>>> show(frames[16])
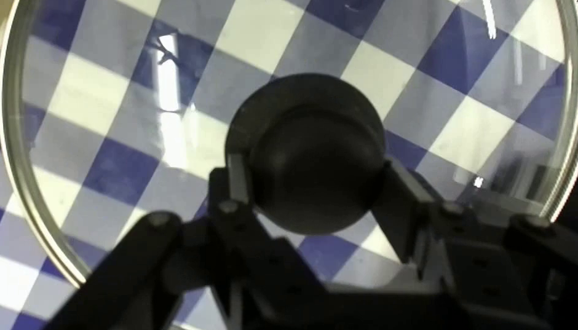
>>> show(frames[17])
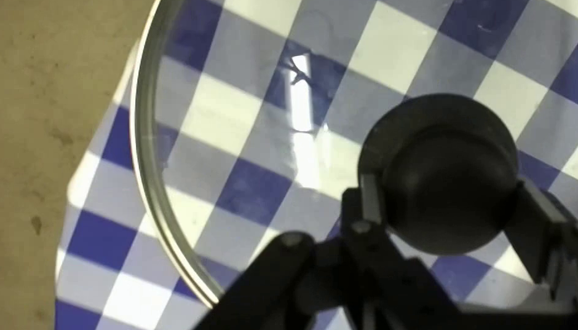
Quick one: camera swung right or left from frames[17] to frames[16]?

right

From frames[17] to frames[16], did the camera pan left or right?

right

